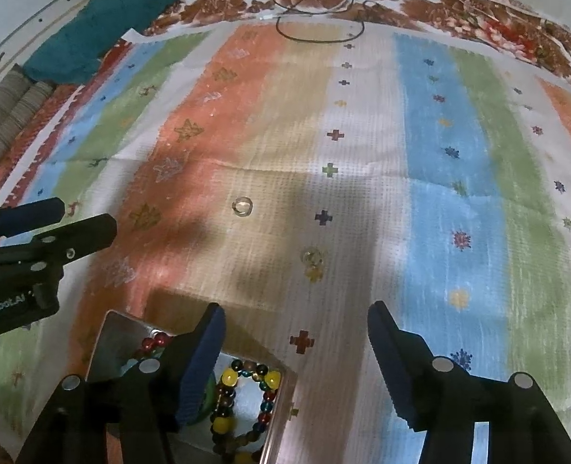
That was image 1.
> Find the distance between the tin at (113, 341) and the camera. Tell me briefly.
The tin at (113, 341) is at a depth of 18.7 centimetres.
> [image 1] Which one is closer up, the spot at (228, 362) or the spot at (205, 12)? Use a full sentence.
Comparing the spot at (228, 362) and the spot at (205, 12), the smaller distance from the camera belongs to the spot at (228, 362).
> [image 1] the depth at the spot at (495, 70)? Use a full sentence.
The estimated depth of the spot at (495, 70) from the camera is 39.1 centimetres.
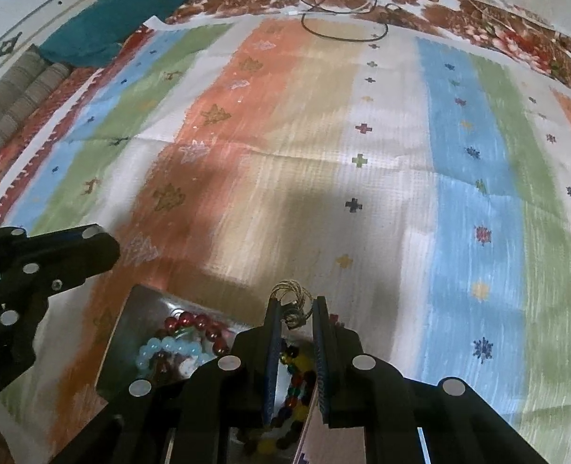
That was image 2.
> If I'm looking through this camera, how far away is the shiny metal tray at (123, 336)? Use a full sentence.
The camera sees the shiny metal tray at (123, 336) at a depth of 17.7 centimetres.
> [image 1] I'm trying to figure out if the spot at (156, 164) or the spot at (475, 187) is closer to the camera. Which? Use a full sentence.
Of the spot at (156, 164) and the spot at (475, 187), the shallower in depth is the spot at (475, 187).
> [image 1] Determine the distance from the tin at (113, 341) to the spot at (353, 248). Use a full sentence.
As the crow flies, the tin at (113, 341) to the spot at (353, 248) is 22.0 centimetres.
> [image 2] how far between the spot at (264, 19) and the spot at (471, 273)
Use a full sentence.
As the crow flies, the spot at (264, 19) to the spot at (471, 273) is 61.7 centimetres.
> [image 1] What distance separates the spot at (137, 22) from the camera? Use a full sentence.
The distance from the camera to the spot at (137, 22) is 55.9 centimetres.
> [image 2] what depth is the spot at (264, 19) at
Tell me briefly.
The spot at (264, 19) is at a depth of 51.0 centimetres.
